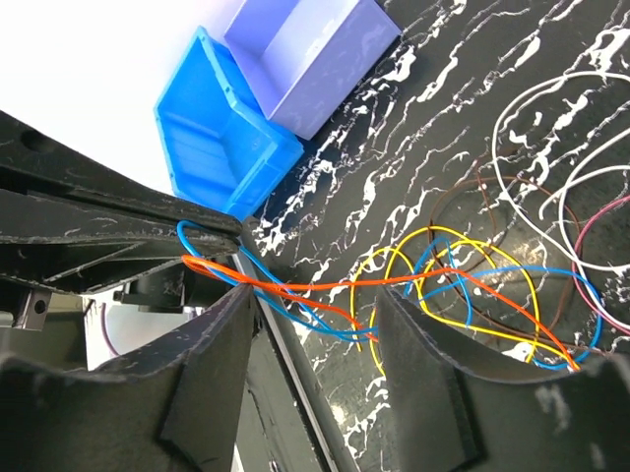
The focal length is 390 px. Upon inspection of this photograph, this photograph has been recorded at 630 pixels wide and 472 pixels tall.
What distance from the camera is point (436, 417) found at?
0.224ft

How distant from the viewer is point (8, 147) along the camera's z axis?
0.407 feet

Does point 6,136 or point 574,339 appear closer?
point 6,136

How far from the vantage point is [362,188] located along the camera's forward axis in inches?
16.83

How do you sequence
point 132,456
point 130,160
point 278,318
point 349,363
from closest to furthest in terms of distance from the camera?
point 132,456 → point 349,363 → point 278,318 → point 130,160

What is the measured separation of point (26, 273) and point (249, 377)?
37.9 centimetres

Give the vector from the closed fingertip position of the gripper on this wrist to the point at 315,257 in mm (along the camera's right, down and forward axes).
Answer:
(-2, 1, 307)

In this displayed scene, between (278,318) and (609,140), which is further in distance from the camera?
(278,318)

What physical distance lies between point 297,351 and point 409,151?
0.840ft

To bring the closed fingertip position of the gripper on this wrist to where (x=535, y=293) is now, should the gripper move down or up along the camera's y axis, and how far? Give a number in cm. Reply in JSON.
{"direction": "down", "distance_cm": 2.1}

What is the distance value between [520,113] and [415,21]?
17.6cm

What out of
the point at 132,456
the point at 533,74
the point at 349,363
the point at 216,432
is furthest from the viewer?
the point at 349,363

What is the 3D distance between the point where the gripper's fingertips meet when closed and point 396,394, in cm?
5.6

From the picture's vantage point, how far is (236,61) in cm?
52.5

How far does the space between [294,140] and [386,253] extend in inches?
7.30

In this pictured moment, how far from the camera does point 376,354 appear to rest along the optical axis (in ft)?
1.235

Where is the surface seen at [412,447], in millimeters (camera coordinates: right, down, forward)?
(21, 46, 85)

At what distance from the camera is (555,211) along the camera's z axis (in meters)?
0.291

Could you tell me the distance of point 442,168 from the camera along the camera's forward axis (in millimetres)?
364

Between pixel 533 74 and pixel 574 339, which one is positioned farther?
pixel 533 74

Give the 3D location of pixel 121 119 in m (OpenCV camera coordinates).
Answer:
(-0.331, -0.203, 0.642)

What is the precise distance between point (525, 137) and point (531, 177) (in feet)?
0.119

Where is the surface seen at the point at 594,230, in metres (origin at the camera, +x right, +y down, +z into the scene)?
(0.196, -0.007, 0.272)

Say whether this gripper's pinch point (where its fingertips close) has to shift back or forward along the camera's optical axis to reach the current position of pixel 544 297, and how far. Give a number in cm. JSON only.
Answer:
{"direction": "forward", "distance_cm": 13.6}

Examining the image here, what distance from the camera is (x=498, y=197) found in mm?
323

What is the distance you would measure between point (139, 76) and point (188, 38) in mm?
98

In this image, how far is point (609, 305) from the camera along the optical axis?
0.258 m
